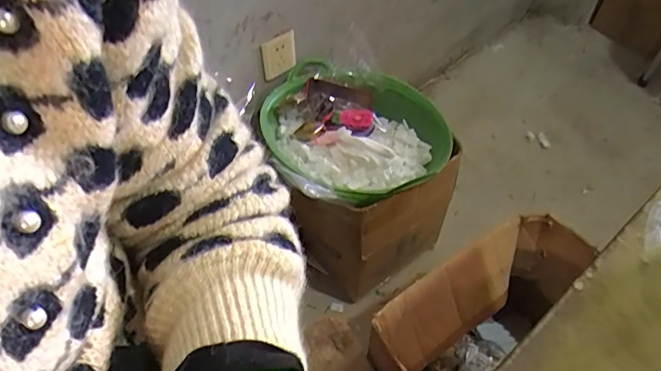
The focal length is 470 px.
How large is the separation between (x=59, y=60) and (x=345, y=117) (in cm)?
87.0

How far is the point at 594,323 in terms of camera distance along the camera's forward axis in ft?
0.946

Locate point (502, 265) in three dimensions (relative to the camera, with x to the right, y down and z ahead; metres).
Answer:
(0.307, 0.143, 0.833)

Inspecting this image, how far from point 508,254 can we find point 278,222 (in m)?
0.650

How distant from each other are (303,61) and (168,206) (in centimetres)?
88.1

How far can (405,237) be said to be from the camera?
3.321ft

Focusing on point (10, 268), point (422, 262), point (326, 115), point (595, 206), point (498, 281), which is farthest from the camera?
point (595, 206)

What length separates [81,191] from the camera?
0.192 metres

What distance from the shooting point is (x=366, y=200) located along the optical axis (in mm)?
841

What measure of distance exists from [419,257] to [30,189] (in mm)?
1017

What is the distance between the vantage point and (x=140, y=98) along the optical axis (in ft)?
0.658

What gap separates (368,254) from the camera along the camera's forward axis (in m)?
0.949

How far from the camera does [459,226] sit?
1.247 meters

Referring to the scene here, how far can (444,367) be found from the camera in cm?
96.6

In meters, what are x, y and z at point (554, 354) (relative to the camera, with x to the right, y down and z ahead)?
(0.131, 0.099, 0.275)

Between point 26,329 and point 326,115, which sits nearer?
point 26,329

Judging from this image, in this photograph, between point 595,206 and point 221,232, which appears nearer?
point 221,232

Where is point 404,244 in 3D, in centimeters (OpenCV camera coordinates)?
(16.2, 12.9, 102.6)

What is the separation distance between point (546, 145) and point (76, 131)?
1391 mm

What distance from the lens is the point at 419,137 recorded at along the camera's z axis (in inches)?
40.58

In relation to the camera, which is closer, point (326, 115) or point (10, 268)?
point (10, 268)

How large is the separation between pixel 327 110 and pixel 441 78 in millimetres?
734

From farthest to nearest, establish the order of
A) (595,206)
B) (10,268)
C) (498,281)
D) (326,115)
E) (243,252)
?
(595,206) → (326,115) → (498,281) → (243,252) → (10,268)
